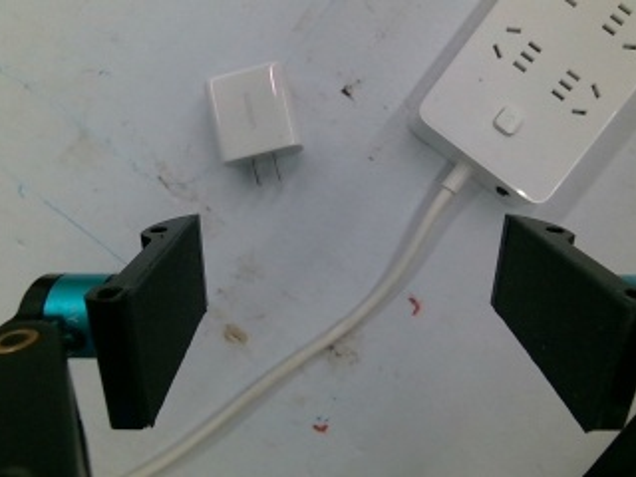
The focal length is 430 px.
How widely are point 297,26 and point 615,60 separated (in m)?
0.176

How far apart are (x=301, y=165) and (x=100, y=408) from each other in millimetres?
203

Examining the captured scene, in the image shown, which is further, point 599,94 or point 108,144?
point 108,144

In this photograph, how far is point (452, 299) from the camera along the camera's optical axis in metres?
0.263

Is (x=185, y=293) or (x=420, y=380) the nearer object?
(x=185, y=293)

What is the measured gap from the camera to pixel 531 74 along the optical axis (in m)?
0.229

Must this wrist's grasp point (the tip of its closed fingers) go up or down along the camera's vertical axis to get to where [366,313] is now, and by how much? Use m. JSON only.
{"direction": "down", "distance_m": 0.043}

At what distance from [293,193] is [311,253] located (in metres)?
0.038

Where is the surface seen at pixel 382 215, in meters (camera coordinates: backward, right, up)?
(-0.264, 0.039, 0.014)

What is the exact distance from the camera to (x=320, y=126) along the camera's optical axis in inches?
10.37

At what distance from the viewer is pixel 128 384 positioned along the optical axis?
0.073 metres

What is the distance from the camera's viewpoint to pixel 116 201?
0.270 m

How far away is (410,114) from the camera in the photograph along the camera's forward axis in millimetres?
261

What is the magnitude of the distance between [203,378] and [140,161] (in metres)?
0.142

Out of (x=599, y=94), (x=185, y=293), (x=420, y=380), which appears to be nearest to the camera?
(x=185, y=293)

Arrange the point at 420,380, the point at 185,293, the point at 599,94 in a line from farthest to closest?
the point at 420,380 → the point at 599,94 → the point at 185,293

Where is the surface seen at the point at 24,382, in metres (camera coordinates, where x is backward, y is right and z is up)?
(-0.056, -0.039, -0.019)

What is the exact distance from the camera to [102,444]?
276 mm

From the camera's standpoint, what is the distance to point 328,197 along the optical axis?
0.265 m

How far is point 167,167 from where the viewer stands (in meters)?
0.268

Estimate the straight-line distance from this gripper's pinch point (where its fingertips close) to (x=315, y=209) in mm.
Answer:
155

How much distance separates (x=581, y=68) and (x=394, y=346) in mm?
185

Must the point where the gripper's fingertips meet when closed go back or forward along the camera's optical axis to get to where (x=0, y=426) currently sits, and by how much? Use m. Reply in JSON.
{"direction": "back", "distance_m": 0.063}

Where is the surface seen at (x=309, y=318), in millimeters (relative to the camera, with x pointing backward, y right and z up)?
(-268, -6, -50)

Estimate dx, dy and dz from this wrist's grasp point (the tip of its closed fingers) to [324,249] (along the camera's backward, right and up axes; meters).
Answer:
(-0.154, -0.004, -0.005)

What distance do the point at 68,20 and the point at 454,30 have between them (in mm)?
239

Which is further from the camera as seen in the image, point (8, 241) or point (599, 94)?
point (8, 241)
